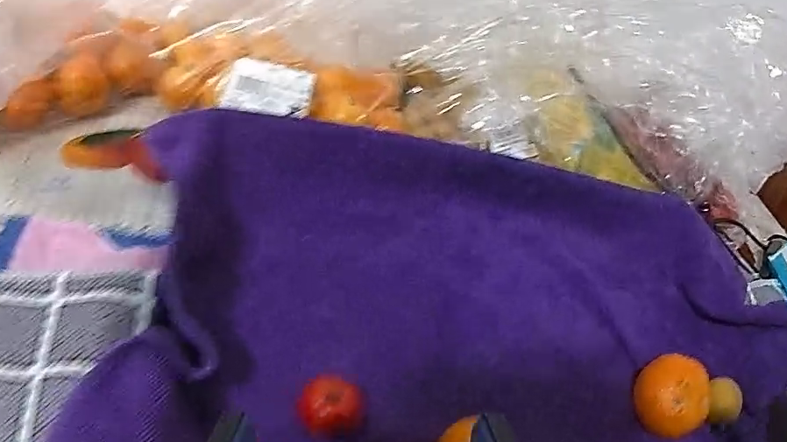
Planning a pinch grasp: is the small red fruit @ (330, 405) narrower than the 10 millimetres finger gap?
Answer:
No
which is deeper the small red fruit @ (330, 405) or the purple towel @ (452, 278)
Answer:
The purple towel
